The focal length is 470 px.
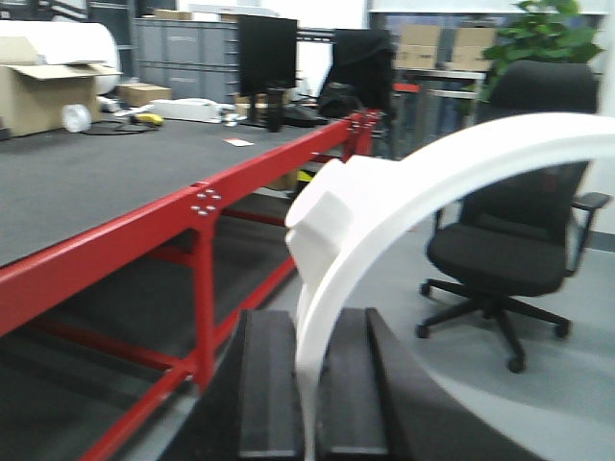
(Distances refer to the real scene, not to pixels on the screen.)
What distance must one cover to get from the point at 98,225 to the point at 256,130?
45.50 inches

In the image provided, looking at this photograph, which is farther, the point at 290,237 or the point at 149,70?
the point at 149,70

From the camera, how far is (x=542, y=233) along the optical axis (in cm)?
200.3

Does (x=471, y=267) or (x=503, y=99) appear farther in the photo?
(x=503, y=99)

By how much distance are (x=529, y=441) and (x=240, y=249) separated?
5.615ft

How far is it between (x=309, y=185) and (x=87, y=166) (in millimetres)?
1489

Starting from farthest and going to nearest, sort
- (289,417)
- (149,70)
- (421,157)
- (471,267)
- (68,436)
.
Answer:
(149,70) → (471,267) → (68,436) → (421,157) → (289,417)

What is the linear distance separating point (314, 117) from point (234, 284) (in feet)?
2.952

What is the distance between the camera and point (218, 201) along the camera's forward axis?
1.373 metres

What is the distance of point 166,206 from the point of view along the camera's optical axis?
1175mm

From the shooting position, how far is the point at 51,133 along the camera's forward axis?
1832mm

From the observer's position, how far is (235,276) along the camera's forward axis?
2412mm

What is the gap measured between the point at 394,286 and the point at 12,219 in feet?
5.738

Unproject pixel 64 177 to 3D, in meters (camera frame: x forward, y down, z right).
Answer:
(1.323, -0.108, -0.677)

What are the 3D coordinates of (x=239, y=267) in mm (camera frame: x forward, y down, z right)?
(2503, 272, -367)

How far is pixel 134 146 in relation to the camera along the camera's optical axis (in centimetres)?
168.8

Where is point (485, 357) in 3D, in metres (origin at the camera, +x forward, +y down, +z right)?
(1.876, 0.556, 0.689)

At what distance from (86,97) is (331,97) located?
3.709ft

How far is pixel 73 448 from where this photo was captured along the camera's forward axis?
1.415 metres

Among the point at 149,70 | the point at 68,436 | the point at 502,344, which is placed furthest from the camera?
the point at 149,70

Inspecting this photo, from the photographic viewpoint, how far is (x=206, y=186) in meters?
1.314

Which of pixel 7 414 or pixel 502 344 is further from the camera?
pixel 502 344

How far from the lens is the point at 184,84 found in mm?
2663
